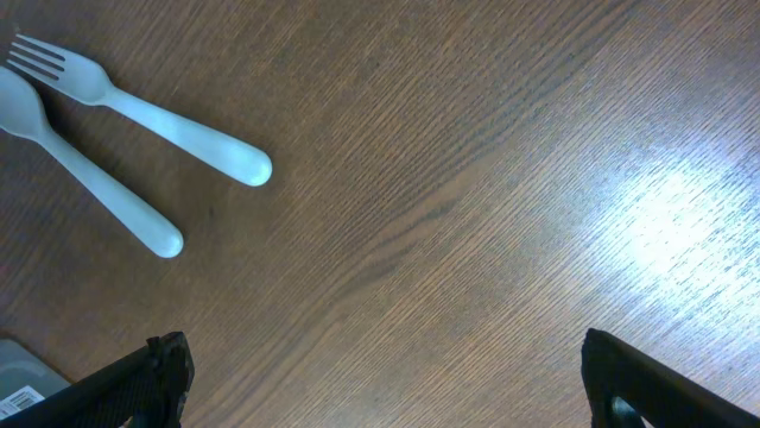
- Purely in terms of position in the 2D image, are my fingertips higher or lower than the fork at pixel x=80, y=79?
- lower
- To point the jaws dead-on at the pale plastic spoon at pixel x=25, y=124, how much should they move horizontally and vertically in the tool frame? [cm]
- 21.2 centimetres left, 2.4 centimetres up
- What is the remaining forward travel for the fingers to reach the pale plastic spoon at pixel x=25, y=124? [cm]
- 15.7 centimetres
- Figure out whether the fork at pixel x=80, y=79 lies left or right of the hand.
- left
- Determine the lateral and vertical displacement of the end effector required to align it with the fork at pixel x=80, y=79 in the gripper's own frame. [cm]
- 17.5 centimetres left, 5.0 centimetres up
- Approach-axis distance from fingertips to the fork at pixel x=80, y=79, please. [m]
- 0.162 metres
